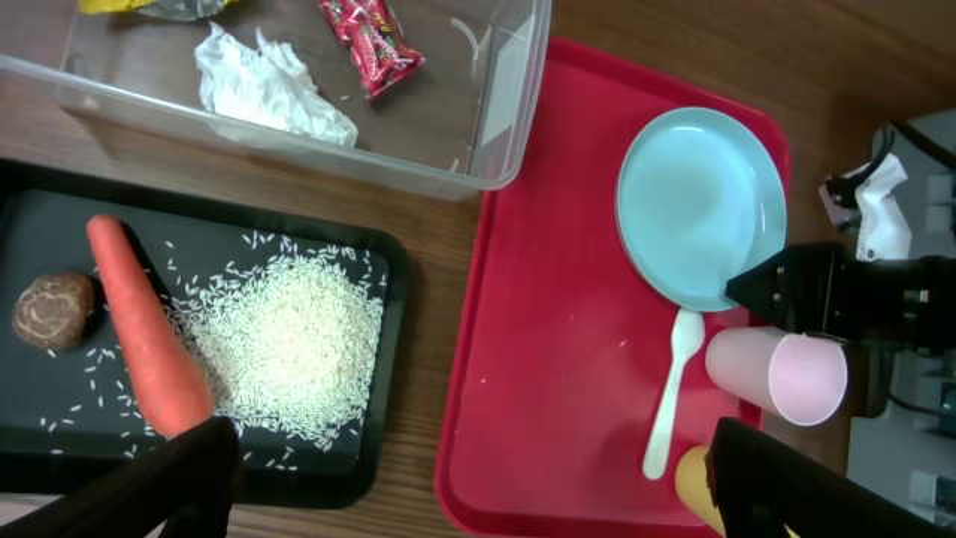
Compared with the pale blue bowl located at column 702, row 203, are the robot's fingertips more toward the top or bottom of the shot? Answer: bottom
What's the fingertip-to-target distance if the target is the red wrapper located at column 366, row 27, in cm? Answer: about 34.0 centimetres
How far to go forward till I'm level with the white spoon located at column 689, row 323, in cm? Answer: about 29.9 centimetres
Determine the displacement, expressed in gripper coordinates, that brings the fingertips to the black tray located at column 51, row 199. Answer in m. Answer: left 0.278 metres / down 0.024 metres / forward 0.229 metres
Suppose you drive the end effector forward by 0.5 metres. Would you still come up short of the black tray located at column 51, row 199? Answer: no
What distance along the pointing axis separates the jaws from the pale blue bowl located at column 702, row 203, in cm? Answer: about 36.3 centimetres
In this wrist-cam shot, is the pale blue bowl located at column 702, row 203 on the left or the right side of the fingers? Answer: right
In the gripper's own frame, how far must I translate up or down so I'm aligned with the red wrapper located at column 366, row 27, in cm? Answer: up 7.6 centimetres
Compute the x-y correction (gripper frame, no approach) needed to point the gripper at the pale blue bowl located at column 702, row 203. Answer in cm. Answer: right 20.9 centimetres / down 7.1 centimetres
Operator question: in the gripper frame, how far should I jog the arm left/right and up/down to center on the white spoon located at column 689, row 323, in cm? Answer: right 18.9 centimetres / down 16.2 centimetres
